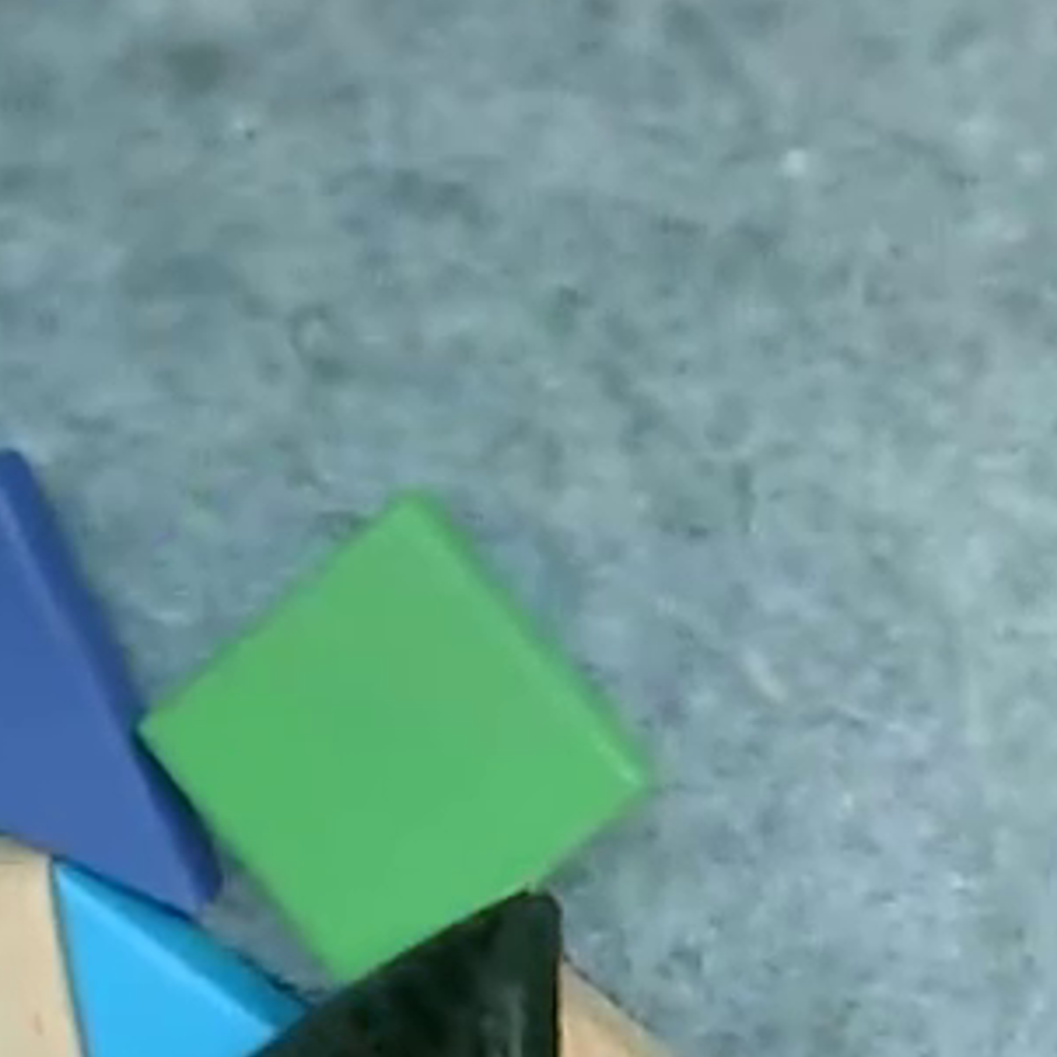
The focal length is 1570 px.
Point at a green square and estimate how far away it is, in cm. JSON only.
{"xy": [390, 747], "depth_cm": 14.4}
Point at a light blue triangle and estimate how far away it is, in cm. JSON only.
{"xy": [173, 1009], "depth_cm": 15.5}
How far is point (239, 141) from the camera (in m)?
0.144
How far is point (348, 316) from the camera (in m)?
0.147
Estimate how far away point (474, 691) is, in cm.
14.3
